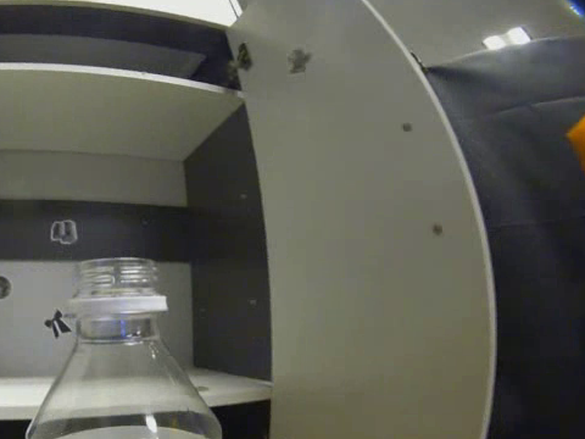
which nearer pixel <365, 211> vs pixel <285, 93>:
pixel <365, 211>
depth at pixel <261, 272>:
48.0 cm
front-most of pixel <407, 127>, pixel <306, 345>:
pixel <407, 127>
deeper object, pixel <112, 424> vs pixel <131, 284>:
pixel <131, 284>
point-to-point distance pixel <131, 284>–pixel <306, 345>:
30.3 cm
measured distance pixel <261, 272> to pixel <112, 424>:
39.7 cm
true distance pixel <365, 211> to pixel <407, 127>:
9.5 cm
